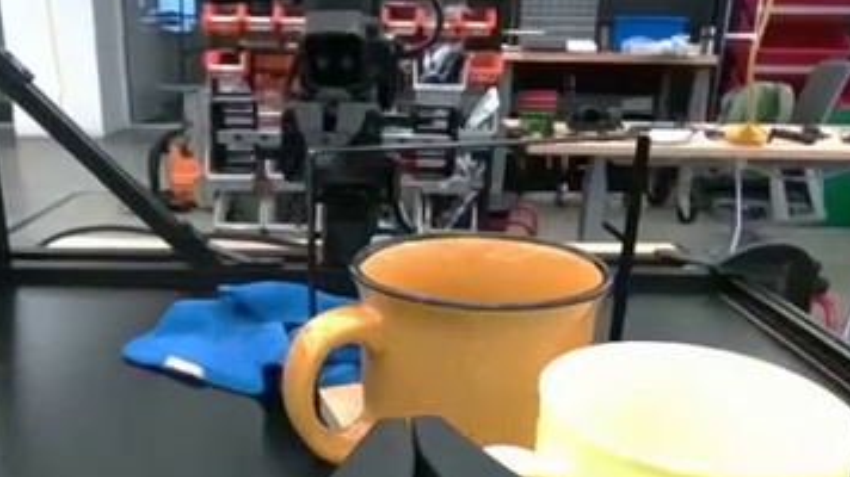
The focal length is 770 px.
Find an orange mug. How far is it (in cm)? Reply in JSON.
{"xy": [452, 368], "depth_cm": 31.0}
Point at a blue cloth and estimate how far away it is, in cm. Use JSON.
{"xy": [218, 339], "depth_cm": 59.4}
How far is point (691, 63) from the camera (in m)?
3.56
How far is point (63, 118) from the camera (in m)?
0.70
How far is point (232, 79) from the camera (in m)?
2.24
